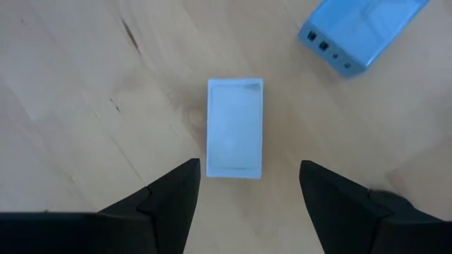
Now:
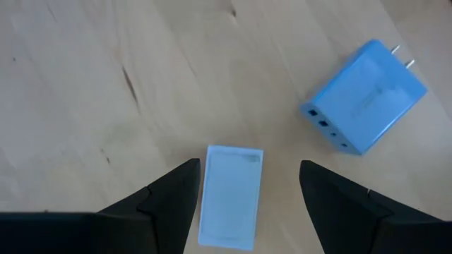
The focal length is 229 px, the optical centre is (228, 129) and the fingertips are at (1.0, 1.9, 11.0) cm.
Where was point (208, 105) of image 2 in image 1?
[207, 44]
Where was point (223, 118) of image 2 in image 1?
[222, 56]
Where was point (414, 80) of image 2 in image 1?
out of view
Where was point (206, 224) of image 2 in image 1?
[213, 155]
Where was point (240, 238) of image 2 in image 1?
[248, 168]
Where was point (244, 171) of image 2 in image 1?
[245, 101]
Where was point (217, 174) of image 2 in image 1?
[219, 106]
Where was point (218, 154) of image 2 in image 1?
[219, 87]
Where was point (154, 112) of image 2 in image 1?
[156, 58]
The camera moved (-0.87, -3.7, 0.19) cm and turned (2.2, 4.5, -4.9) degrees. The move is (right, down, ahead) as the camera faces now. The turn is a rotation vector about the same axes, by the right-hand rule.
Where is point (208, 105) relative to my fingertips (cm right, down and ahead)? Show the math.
Match in image 1: (207, 44)
Lens distortion: small
With the camera's turn undone = (207, 44) rotated by (-2.2, -4.5, 4.9) degrees = (196, 51)
Disparity in y = 51 - 105 = -54 px
Pixels from centre = 51 - 129 = -78 px
Depth = (focal length * move down - pixels from centre * move ahead) / disparity = (229 * (-3.7) - (-78) * 0.19) / (-54) = (-847.3 - (-14.82)) / (-54) = -832.48 / (-54) = 15.4 cm
Right of the camera = (x - centre x) * depth / focal length = (208 - 228) * 15.4 / 229 = -1.3 cm
Down from the camera = (y - centre y) * depth / focal length = (105 - 129) * 15.4 / 229 = -1.6 cm
From the fingertips = (right, down, depth) - fingertips = (-1.3, -1.6, 15.4) - (1.0, 1.9, 11.0) = (-2.3, -3.5, 4.4) cm
Would the fingertips close on that exact spot? no
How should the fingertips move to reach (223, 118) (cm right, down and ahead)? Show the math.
Match in image 1: (222, 56)
Lens distortion: small
With the camera's turn undone = (222, 56) rotated by (-2.2, -4.5, 4.9) degrees = (210, 64)
Disparity in y = 64 - 118 = -54 px
Pixels from centre = 64 - 129 = -65 px
Depth = (focal length * move down - pixels from centre * move ahead) / disparity = (229 * (-3.7) - (-65) * 0.19) / (-54) = (-847.3 - (-12.35)) / (-54) = -834.95 / (-54) = 15.5 cm
Right of the camera = (x - centre x) * depth / focal length = (223 - 228) * 15.5 / 229 = -0.3 cm
Down from the camera = (y - centre y) * depth / focal length = (118 - 129) * 15.5 / 229 = -0.7 cm
From the fingertips = (right, down, depth) - fingertips = (-0.3, -0.7, 15.5) - (1.0, 1.9, 11.0) = (-1.3, -2.6, 4.5) cm
Would the fingertips close on that exact spot? no
